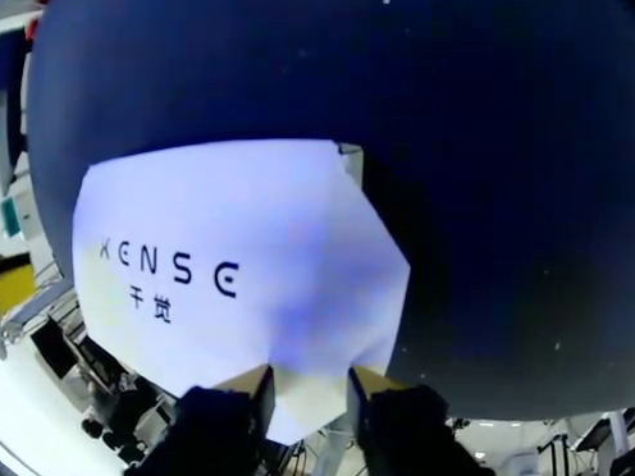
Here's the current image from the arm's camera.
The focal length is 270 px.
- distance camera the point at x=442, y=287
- It's 137 millimeters away.
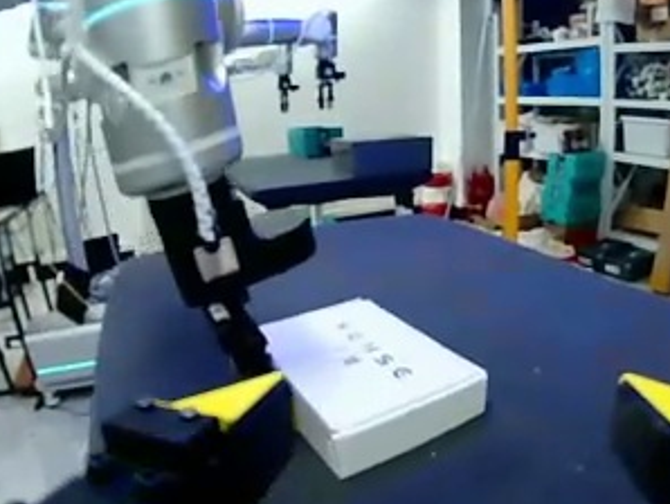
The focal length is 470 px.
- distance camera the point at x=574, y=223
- It's 2629 millimeters away.
